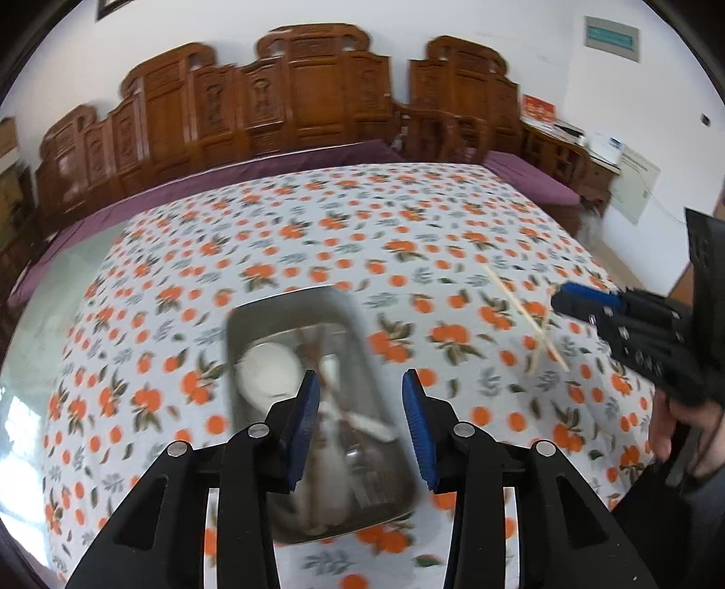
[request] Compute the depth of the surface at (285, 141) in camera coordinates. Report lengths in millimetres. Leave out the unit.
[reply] 1056
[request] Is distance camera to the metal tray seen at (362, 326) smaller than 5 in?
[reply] no
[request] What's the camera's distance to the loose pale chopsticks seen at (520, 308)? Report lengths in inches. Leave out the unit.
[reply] 12.9
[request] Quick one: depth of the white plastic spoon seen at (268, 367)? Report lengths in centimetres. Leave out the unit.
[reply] 24.1
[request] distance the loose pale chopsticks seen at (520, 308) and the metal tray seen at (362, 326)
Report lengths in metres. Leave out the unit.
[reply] 0.212
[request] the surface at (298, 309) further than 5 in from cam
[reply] yes
